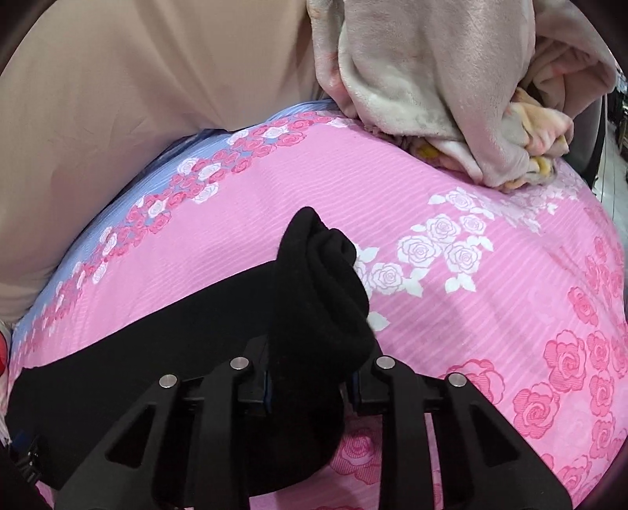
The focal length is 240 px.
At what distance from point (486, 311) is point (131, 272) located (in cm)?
30.2

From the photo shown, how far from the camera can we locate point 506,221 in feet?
0.44

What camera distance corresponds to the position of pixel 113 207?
1.048ft

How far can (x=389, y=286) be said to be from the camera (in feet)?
0.42

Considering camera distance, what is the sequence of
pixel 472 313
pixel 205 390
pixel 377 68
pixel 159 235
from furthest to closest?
pixel 159 235 → pixel 377 68 → pixel 472 313 → pixel 205 390

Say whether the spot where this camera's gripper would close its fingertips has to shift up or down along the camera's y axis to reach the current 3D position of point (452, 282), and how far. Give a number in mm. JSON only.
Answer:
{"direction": "up", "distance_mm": 21}

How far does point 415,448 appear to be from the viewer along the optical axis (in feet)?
0.13

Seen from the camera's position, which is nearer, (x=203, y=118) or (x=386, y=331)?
(x=386, y=331)

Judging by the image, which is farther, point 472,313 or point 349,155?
point 349,155

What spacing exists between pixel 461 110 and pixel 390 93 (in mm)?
75

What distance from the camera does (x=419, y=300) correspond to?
0.384ft

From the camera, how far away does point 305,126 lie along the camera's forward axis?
0.28 m

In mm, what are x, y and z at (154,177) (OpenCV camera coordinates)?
(-267, -131, 328)

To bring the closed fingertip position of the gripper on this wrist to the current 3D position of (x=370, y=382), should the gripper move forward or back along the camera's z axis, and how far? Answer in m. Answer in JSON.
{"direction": "back", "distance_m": 0.057}

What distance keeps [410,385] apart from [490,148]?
217mm

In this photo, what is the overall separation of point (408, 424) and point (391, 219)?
132 mm

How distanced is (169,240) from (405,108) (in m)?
0.27

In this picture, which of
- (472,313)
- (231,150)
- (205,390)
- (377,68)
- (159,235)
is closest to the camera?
(205,390)

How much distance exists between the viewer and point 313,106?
1.028 feet

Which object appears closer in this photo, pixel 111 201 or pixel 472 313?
pixel 472 313

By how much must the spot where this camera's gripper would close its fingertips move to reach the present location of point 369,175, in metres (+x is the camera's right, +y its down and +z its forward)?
(0.046, -0.103, 0.063)

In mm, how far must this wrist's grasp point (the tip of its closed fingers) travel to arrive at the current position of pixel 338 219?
76

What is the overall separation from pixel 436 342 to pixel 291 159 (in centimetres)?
21.4

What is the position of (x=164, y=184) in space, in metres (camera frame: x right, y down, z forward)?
(-0.219, -0.103, 0.297)

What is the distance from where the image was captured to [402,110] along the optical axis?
0.20 m

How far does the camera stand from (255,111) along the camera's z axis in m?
0.31

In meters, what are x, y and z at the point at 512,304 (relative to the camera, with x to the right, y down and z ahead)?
(0.108, 0.027, 0.096)
